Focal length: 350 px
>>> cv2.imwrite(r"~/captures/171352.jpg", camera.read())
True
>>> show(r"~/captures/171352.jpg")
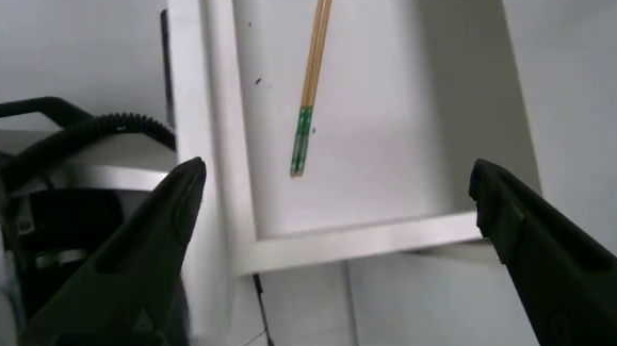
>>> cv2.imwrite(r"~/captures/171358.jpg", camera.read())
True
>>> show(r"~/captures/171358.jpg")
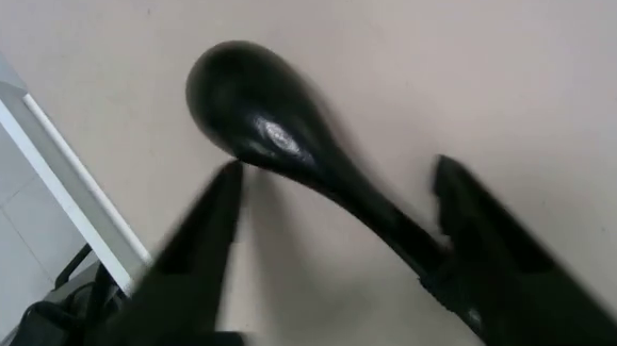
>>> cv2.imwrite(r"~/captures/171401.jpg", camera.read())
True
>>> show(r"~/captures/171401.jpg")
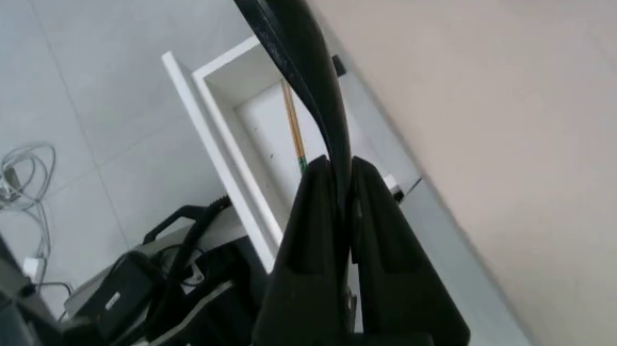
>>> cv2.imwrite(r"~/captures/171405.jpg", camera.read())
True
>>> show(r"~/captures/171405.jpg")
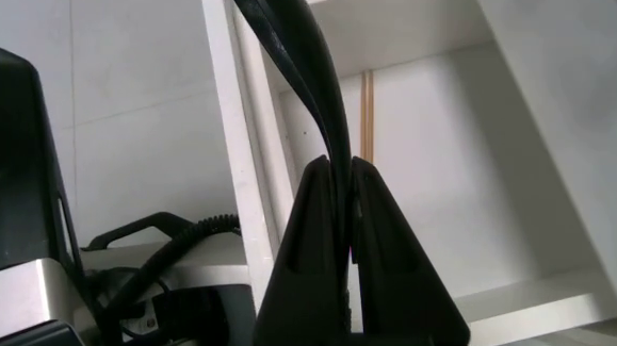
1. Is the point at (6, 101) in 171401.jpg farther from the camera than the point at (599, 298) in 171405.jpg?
Yes.
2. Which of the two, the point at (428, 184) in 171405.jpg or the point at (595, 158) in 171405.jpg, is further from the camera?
The point at (428, 184) in 171405.jpg.
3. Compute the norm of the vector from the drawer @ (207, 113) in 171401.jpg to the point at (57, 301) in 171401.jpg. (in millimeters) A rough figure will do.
Approximately 990 mm.
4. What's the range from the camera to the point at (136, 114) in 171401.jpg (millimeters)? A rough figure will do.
Approximately 1152 mm.
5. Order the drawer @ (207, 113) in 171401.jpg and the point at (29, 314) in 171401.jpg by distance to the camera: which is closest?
The point at (29, 314) in 171401.jpg.
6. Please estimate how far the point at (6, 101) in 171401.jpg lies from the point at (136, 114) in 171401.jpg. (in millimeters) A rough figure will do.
Approximately 550 mm.
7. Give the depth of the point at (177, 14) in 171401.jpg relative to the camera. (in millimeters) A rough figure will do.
Approximately 1181 mm.
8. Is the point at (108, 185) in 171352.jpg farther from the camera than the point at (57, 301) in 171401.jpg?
No.
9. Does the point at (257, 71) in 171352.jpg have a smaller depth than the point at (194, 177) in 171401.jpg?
Yes.
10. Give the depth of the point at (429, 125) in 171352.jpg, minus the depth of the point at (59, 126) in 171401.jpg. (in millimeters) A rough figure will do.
-818 mm.
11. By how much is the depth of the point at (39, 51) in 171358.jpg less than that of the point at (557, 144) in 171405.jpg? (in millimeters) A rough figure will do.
63 mm.
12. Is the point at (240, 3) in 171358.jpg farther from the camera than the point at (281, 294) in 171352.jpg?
No.
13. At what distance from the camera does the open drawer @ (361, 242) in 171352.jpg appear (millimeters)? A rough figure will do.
Approximately 221 mm.
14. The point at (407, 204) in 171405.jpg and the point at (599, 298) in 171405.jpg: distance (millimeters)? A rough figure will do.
Approximately 193 mm.
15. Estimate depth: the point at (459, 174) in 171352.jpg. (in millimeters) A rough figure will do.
Approximately 391 mm.
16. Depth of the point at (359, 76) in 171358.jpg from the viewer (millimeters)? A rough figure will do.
Approximately 135 mm.
